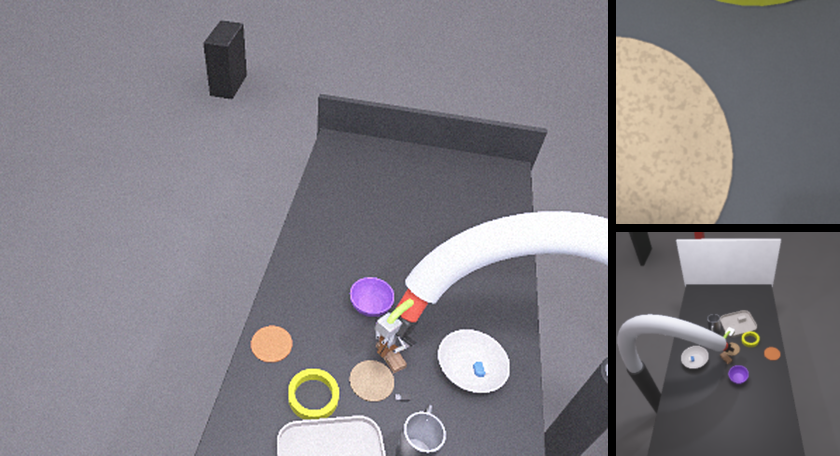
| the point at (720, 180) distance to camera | 15.2 cm. |
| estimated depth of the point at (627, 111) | 15.0 cm. |
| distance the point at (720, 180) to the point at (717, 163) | 0.6 cm. |
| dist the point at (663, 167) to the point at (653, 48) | 4.6 cm. |
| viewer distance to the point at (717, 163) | 15.3 cm. |
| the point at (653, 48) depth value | 15.8 cm. |
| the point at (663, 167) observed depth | 14.8 cm. |
